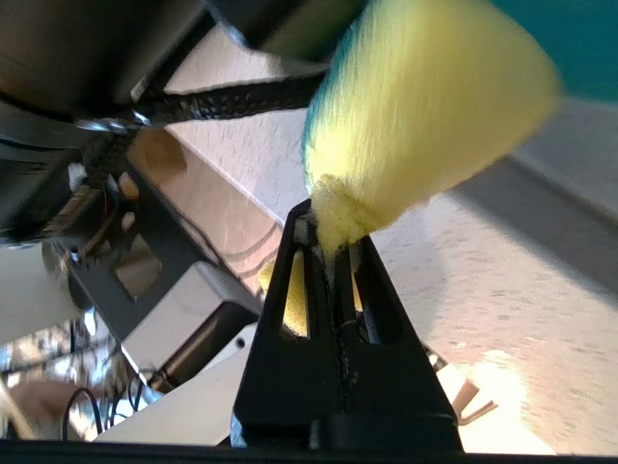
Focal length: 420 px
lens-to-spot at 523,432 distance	11.4 in.
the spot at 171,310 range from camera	17.4 in.
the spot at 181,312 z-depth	17.2 in.
